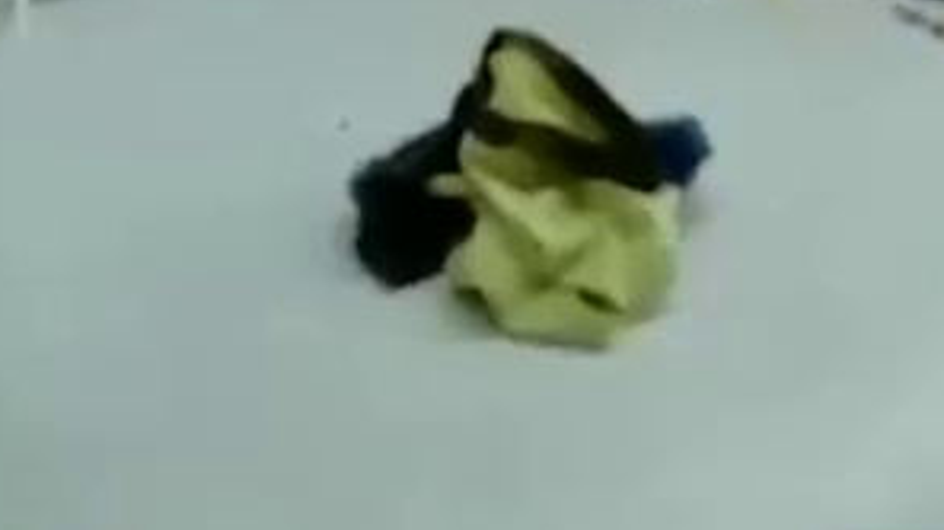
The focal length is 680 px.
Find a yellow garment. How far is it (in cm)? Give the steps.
Pixel: (566, 253)
Opposite edges: (469, 128), (652, 311)
Size in the image = sqrt((652 - 469)^2 + (311 - 128)^2) = 259 px
True size ≈ 14.0 cm
Depth = focal length * true size / size in the image = 680 * 14.0 / 259 = 36.8 cm
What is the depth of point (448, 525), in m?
0.26
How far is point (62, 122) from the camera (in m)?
0.51
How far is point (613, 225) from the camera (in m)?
0.38
